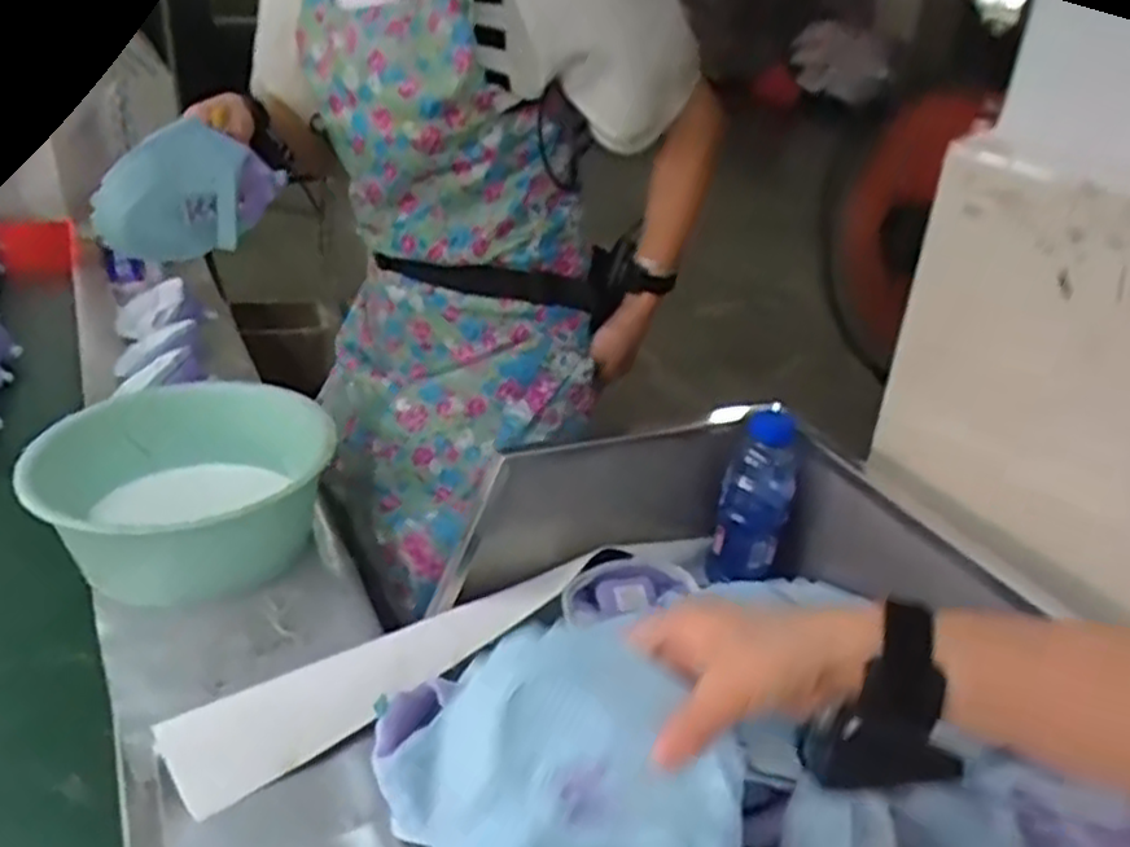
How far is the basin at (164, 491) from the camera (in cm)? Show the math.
Edges: (14, 493), (336, 439)
Real size: about 35.7 cm
Size in the image = sqrt((336 - 14)^2 + (493 - 439)^2) = 326 px
Focal length: about 890 px
Distance from the camera = focal length * real size / size in the image = 890 * 35.7 / 326 = 97.5 cm
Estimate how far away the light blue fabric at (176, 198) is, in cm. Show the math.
Edges: (224, 133), (127, 259)
Real size: about 15.5 cm
Size in the image = sqrt((224 - 127)^2 + (259 - 133)^2) = 159 px
Distance from the camera = focal length * real size / size in the image = 890 * 15.5 / 159 = 86.8 cm
